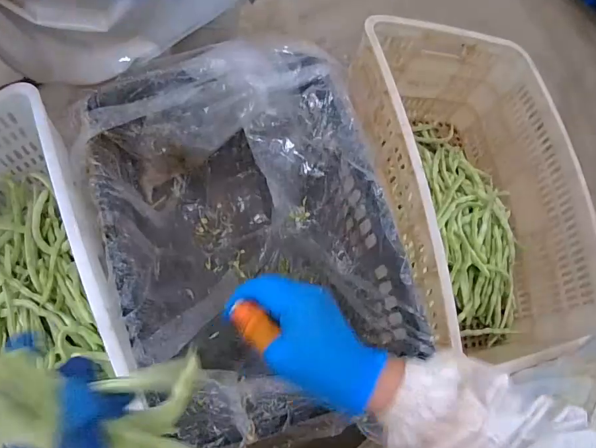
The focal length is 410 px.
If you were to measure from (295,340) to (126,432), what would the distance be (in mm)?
146

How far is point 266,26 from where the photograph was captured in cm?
110.3

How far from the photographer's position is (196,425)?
39.9 centimetres

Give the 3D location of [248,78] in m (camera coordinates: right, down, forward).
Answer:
(-0.065, -0.209, 0.554)

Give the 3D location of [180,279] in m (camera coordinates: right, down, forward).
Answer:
(-0.169, 0.079, 0.565)

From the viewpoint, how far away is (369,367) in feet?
0.990

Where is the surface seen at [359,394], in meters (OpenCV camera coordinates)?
(0.051, 0.131, 0.297)

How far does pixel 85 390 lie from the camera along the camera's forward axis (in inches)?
7.81

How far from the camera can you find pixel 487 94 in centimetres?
90.7

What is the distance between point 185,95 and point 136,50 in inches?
9.93

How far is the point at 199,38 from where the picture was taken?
0.699m

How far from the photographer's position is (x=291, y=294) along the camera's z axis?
0.321m

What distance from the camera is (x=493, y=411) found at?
27.1cm

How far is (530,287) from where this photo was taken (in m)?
0.809
